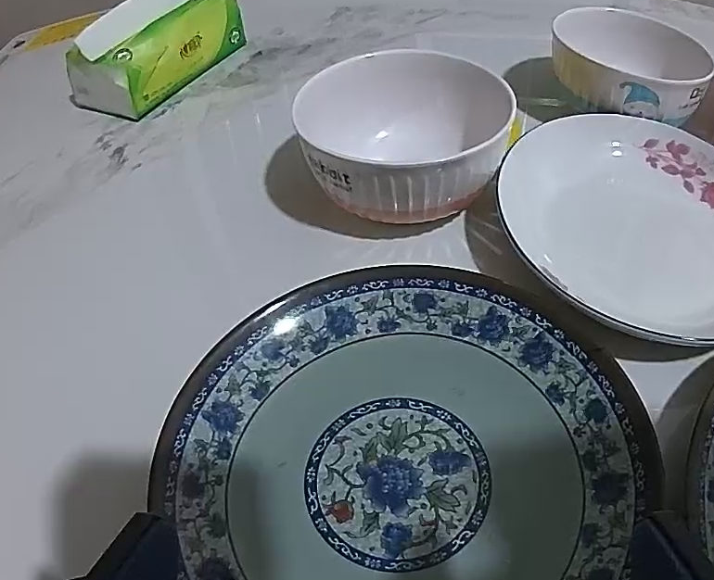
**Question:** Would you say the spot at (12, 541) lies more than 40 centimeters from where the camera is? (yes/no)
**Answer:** No.

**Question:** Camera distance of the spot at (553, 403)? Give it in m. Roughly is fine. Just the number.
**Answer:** 0.22

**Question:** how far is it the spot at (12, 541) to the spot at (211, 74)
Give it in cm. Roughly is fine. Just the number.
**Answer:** 39

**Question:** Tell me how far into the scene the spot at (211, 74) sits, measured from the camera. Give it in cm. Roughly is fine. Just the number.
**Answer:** 46

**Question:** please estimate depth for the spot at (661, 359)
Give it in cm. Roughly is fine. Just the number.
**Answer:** 24

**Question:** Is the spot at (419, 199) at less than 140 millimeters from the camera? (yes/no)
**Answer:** No.

